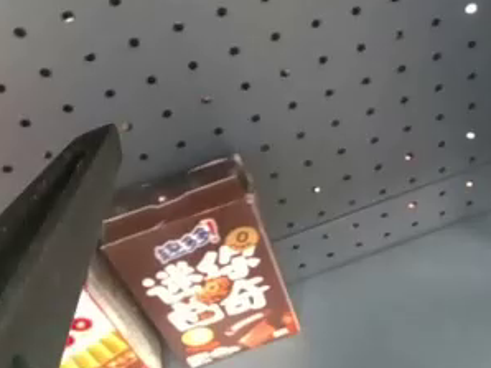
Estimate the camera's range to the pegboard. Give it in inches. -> 12.3 inches
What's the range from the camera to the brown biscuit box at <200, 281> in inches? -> 13.7 inches
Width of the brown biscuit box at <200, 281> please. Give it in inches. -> 3.6 inches
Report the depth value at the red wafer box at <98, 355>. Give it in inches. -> 13.9 inches
